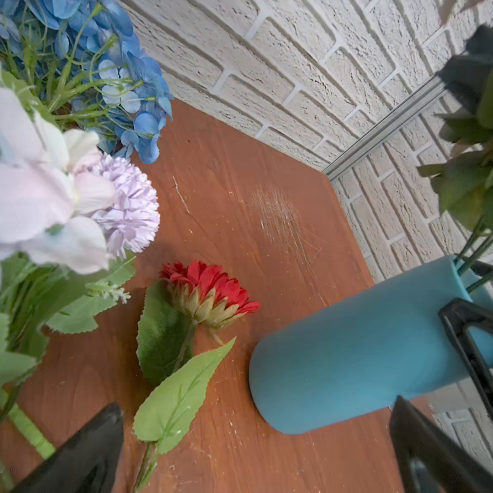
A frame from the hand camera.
Using only one horizontal arrow key, which one, left or right, walks a crosshair from the blue vase at pixel column 362, row 354 onto the red daisy at pixel column 212, row 290?
left

Tap the red daisy at pixel column 212, row 290 on its right side, camera view. Does the red daisy at pixel column 212, row 290 end up closer or farther, relative to the blue vase at pixel column 362, row 354?
farther

